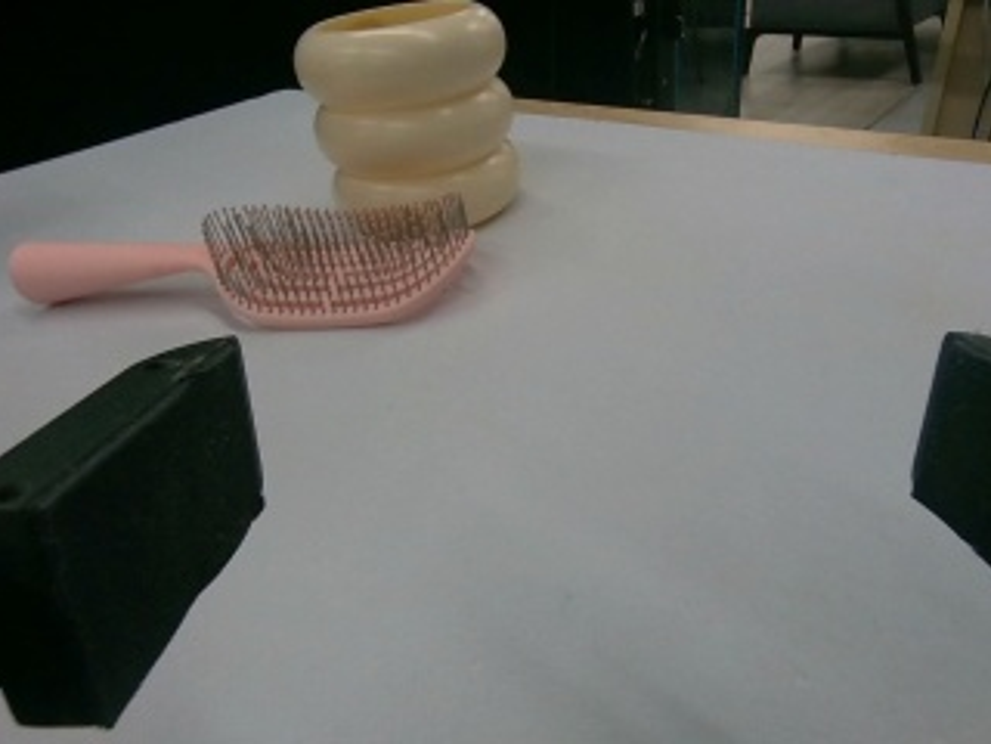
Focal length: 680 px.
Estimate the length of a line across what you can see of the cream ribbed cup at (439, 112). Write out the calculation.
Actual size ≈ 9.6 cm
Opposite edges: (314, 127), (508, 105)
Size in the image = √((508 − 314)² + (127 − 105)²) = 195 px
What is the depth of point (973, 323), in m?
0.232
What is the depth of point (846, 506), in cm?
17.3
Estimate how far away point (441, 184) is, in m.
0.330
